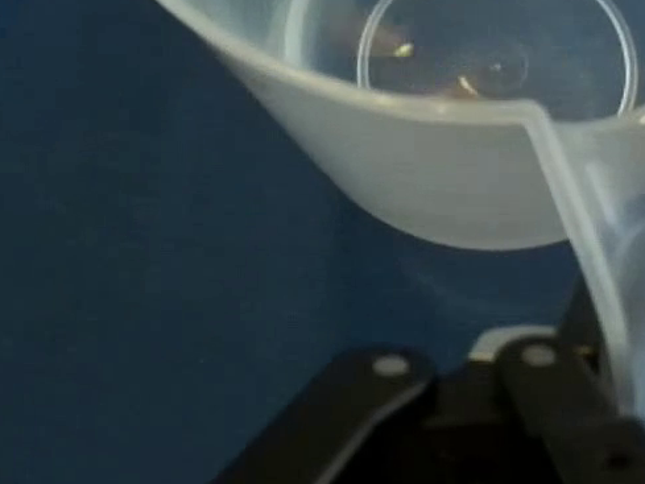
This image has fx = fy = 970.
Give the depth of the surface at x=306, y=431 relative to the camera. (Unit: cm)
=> 11 cm.
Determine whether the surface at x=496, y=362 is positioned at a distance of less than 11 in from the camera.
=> Yes.
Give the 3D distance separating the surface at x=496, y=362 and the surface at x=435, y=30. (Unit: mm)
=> 148 mm.
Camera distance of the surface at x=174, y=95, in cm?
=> 30 cm.
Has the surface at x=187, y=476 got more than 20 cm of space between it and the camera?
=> Yes.
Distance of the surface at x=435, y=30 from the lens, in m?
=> 0.25 m.
